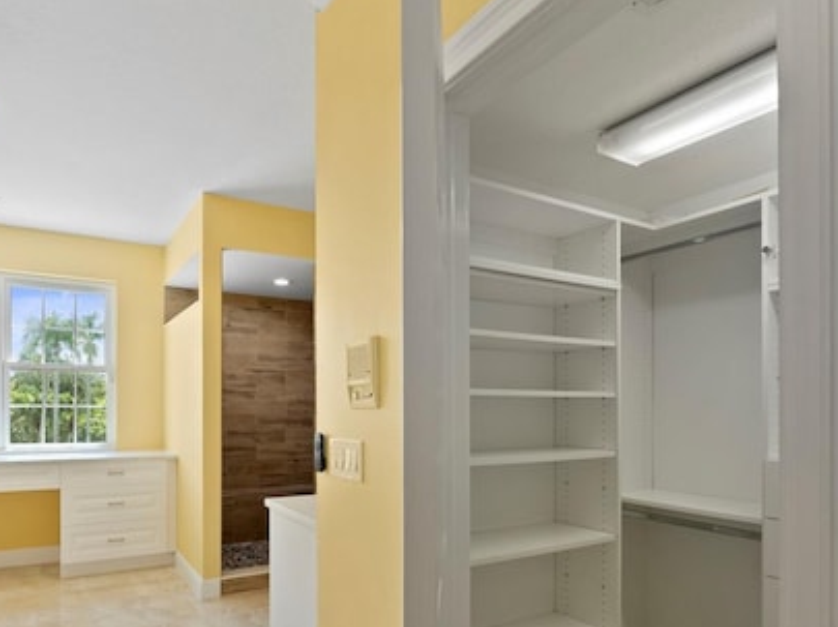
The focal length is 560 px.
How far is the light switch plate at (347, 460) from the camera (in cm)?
173.7
